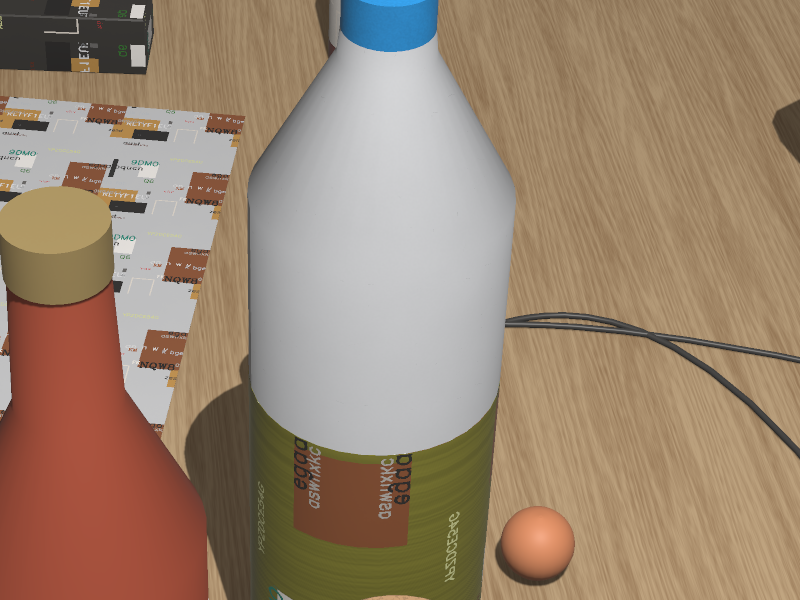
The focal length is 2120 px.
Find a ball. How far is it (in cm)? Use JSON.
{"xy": [537, 543], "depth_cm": 85.9}
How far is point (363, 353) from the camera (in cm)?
68.1
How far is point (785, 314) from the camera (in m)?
1.023
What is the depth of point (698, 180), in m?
1.107
